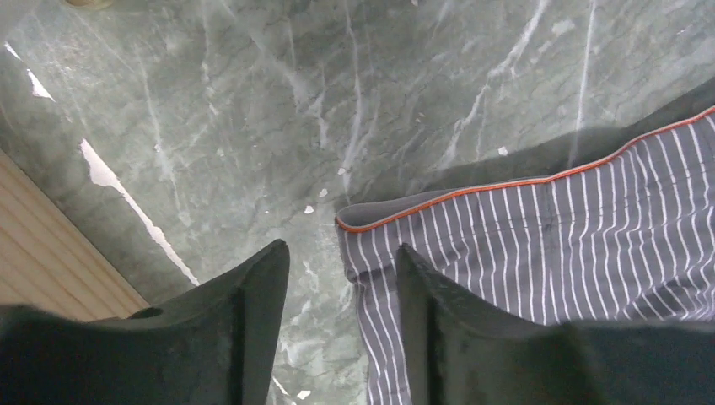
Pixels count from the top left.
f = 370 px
**Distance between the point at (28,114) and the point at (115,220) please
A) 2.4cm
B) 1.1cm
C) 0.5cm
D) 5.3cm**
D

**Distance between the point at (520,92) and the point at (695,83) please
A) 5.5cm
B) 2.7cm
C) 8.0cm
D) 3.8cm**
C

**Distance between the point at (426,40) and the point at (121,272) please
A) 17.7cm
B) 30.6cm
C) 53.0cm**
A

**Is it the case that the point at (121,272) lies farther from the camera than the point at (23,111)?
A) Yes
B) No**
A

**Looking at this photo, what's the depth of the point at (115,220)?
A) 16.6cm
B) 8.4cm**
A

**How far away from the viewer does the point at (695,83) sit?
A) 25.3cm
B) 16.0cm**
B

**i need the depth for the point at (28,114)
A) 14.6cm
B) 56.8cm
C) 28.8cm
D) 112.1cm**
A

